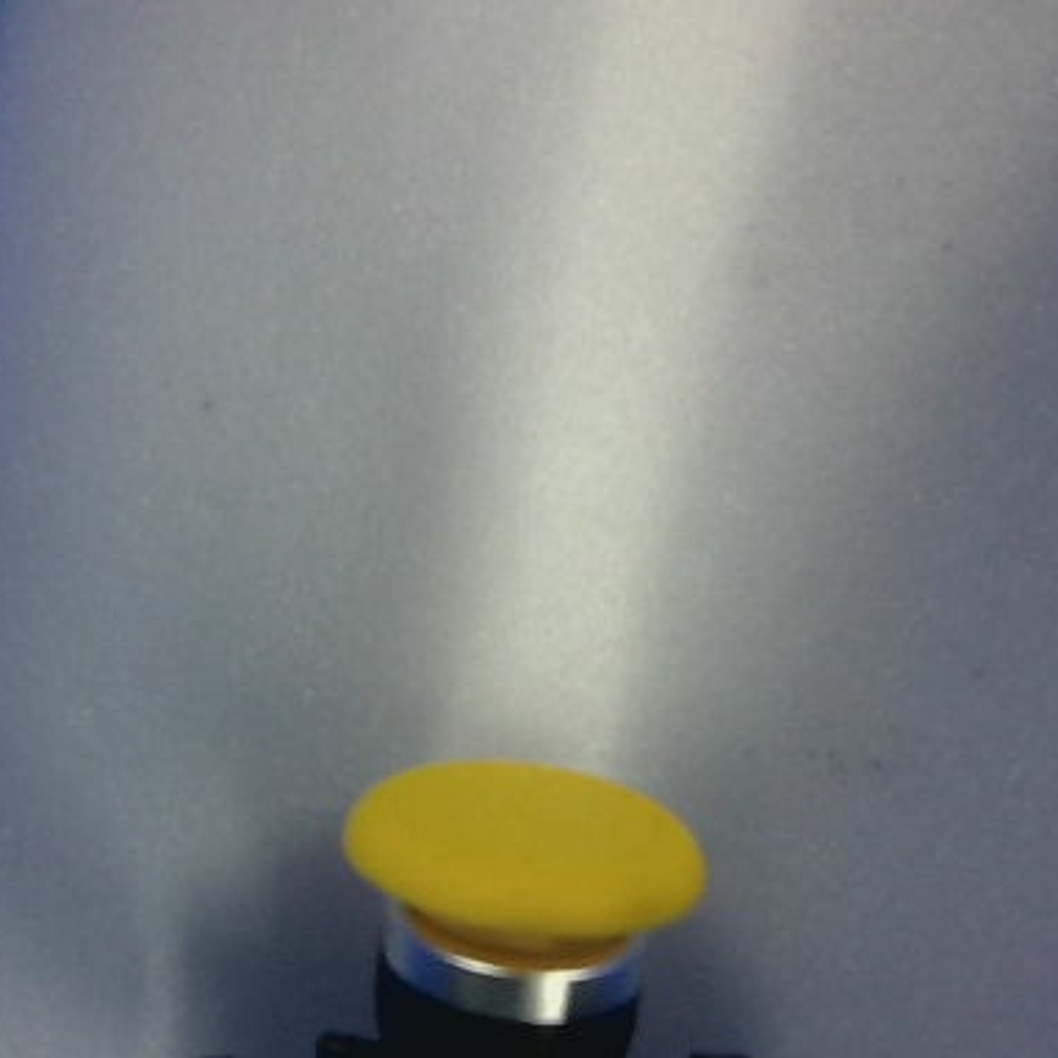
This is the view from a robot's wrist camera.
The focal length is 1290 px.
the yellow button observed depth = 15.1 centimetres
the yellow button len = 4.5 centimetres
